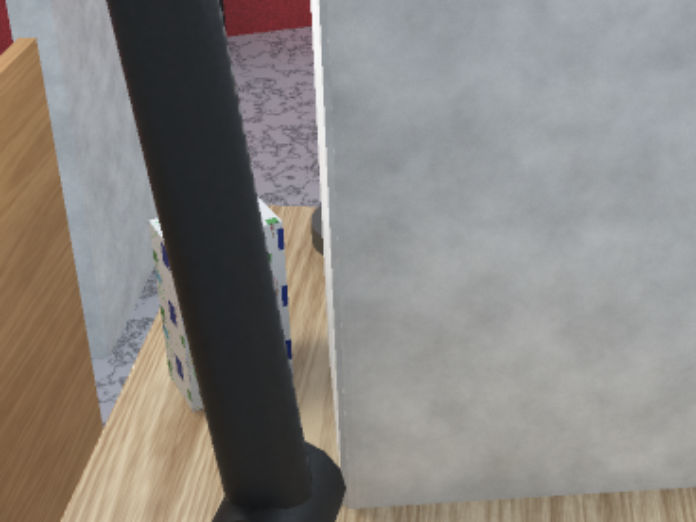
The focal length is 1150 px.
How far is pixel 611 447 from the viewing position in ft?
2.851

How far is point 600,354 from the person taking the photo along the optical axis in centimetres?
82.4

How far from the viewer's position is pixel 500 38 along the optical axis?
0.694m

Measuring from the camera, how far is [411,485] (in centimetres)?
87.6

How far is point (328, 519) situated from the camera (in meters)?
0.733

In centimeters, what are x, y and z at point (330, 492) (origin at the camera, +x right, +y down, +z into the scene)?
(-1.2, 14.7, 74.0)

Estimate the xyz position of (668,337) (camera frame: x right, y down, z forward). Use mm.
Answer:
(224, 53, 820)

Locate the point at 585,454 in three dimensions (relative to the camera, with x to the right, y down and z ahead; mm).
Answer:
(176, 143, 871)

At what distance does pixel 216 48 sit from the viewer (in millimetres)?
571

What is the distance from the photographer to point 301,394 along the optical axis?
1.004 meters

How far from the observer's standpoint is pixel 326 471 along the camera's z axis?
2.451 ft

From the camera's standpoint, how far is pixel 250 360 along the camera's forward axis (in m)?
0.651
